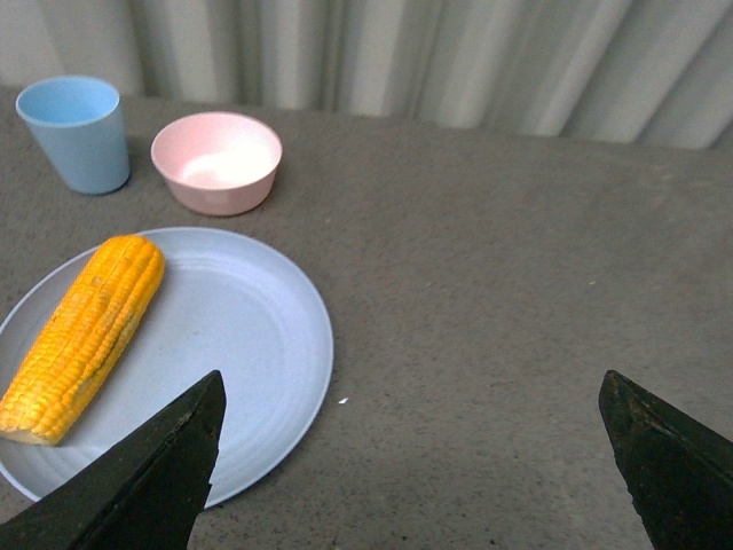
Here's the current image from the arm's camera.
Is the gripper going to be short of the corn even after moving 80 mm in the direction it points? (yes/no)
yes
Is the gripper going to be short of the plate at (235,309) even after moving 100 mm in the direction it points? (yes/no)
yes
Where is the corn left-right relative to the gripper fingers, and how far? Answer in a sentence.
Centering the tool tip on the corn calls for a sideways translation of 188 mm left.
